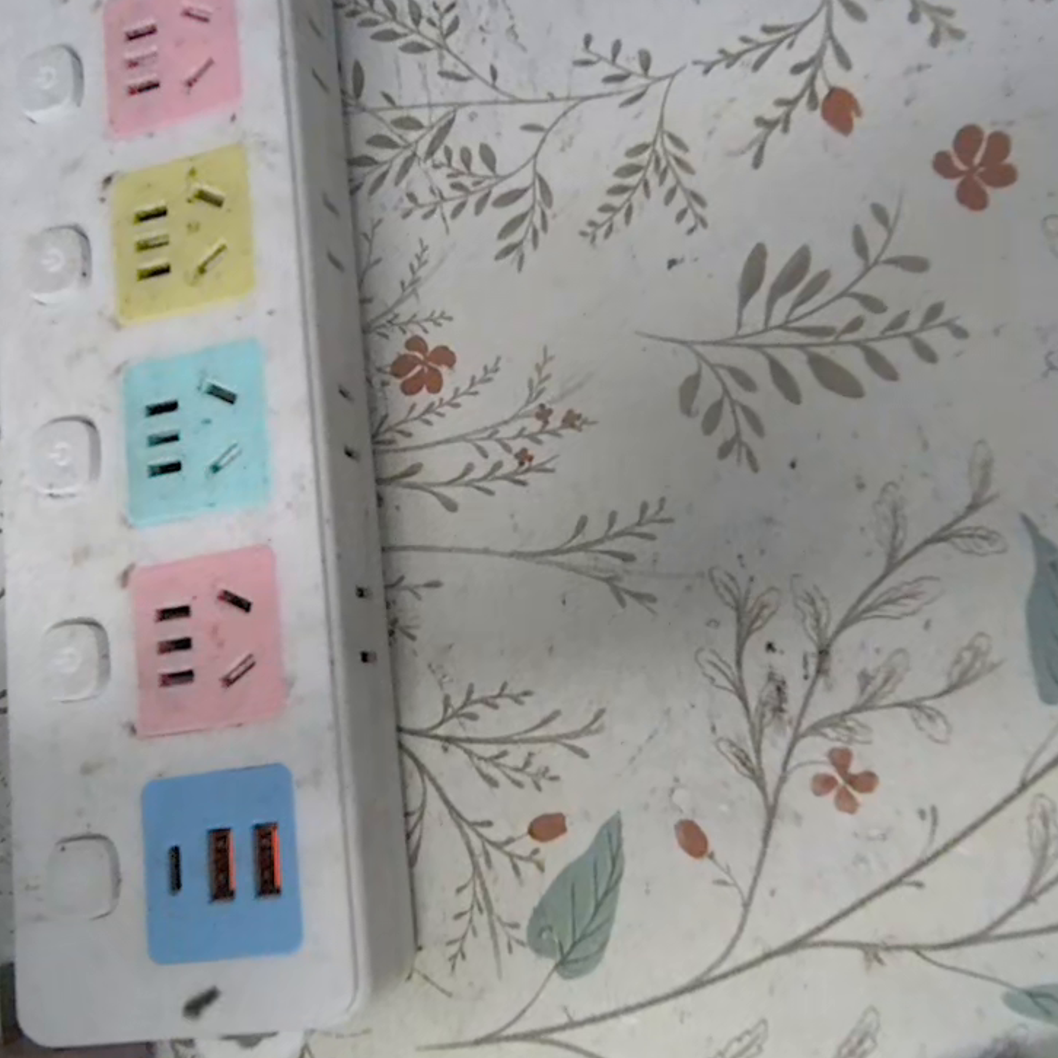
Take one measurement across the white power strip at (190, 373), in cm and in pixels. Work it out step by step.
Real size ~ 8.0 cm
Endpoints: (5, 379), (363, 369)
Size in pixels = sqrt((363 - 5)**2 + (379 - 369)**2) = 358 px
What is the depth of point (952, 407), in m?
0.204
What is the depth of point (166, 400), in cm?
21.1
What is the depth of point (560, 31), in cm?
23.4
